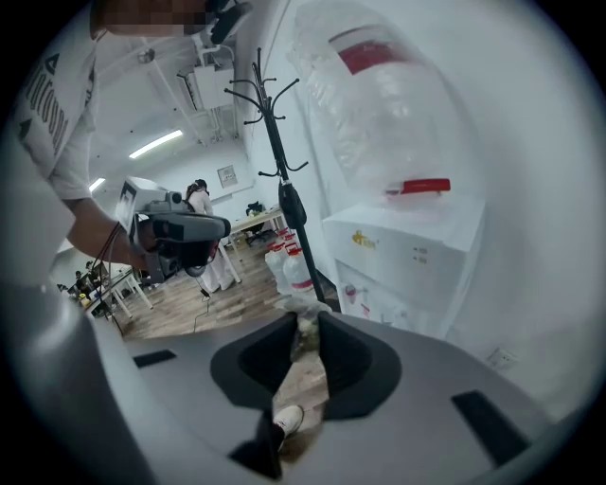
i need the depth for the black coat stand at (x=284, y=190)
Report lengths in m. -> I'd say 0.754 meters.
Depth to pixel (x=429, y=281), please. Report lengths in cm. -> Depth: 14.3 centimeters.
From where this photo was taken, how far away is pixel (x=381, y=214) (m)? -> That's 0.233 meters.
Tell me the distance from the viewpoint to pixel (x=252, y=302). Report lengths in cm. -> Roughly 144.7 centimeters.
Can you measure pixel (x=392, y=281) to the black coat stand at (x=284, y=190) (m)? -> The distance is about 0.695 meters.
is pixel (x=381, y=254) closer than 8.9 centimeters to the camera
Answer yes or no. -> no
